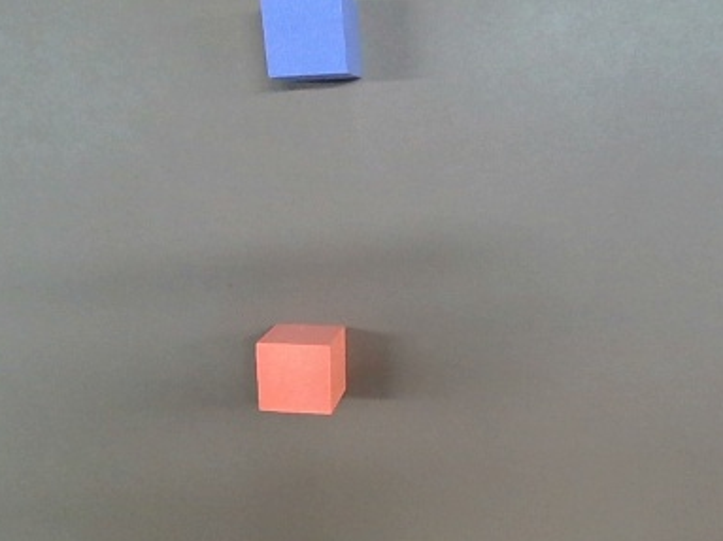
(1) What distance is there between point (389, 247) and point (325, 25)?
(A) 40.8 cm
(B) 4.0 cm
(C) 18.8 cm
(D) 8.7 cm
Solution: (C) 18.8 cm
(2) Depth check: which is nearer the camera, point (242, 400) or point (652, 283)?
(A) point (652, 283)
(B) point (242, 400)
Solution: (A) point (652, 283)
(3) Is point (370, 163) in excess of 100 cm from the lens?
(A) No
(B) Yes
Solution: (A) No
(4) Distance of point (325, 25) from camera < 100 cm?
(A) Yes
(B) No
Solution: (A) Yes
